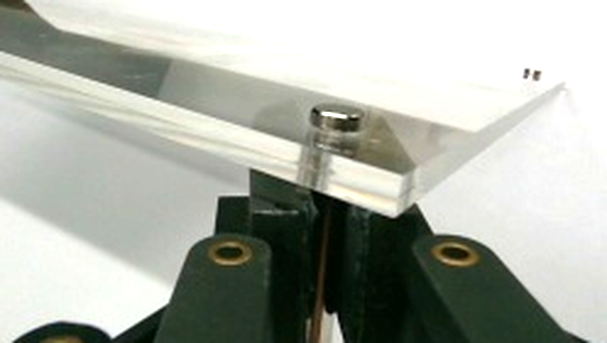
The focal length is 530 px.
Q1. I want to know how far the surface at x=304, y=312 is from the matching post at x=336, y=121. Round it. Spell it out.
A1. three centimetres

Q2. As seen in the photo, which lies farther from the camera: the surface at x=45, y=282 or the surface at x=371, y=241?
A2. the surface at x=45, y=282

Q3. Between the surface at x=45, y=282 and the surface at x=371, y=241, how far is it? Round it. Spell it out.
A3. eighteen centimetres

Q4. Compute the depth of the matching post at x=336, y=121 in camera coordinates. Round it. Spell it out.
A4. nine centimetres

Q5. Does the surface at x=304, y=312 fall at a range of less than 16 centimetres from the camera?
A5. yes

